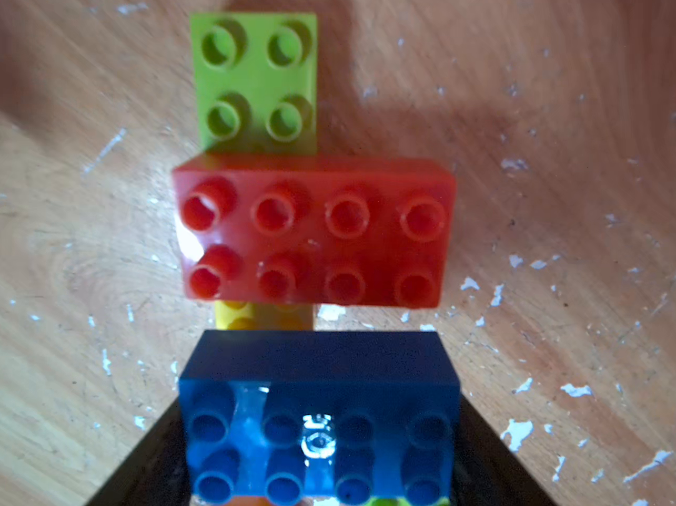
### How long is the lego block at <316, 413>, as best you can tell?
6cm

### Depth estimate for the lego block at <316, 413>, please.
8cm

